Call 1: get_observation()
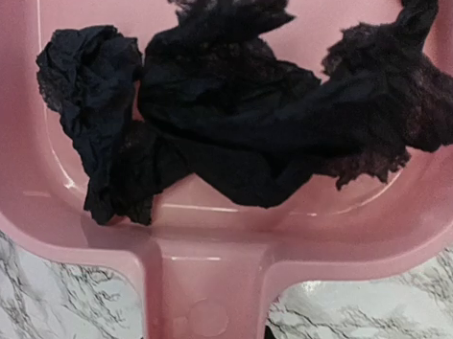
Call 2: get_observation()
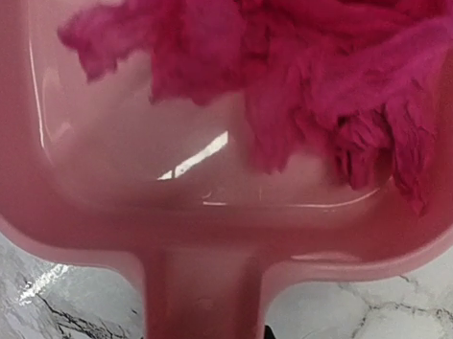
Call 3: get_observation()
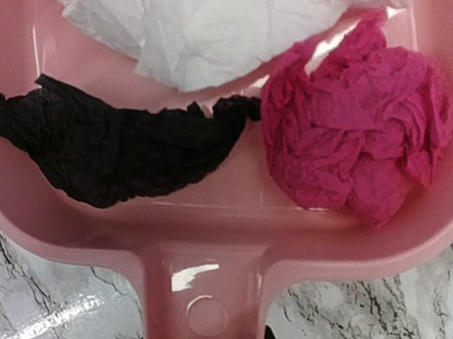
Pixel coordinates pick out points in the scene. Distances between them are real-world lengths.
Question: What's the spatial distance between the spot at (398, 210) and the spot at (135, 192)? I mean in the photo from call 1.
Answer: 71 millimetres

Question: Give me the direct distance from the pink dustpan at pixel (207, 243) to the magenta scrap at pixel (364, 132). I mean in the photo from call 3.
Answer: 43 millimetres

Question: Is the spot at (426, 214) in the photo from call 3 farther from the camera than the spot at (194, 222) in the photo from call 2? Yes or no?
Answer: no

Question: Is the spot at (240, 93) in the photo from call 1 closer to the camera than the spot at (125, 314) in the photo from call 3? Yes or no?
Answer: yes

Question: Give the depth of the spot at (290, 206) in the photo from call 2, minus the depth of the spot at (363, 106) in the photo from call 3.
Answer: 26 millimetres

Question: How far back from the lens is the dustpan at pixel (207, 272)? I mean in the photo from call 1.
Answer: 66 millimetres

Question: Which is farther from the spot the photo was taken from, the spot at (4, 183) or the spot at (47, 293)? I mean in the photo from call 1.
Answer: the spot at (47, 293)

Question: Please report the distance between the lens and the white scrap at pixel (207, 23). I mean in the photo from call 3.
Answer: 81 millimetres

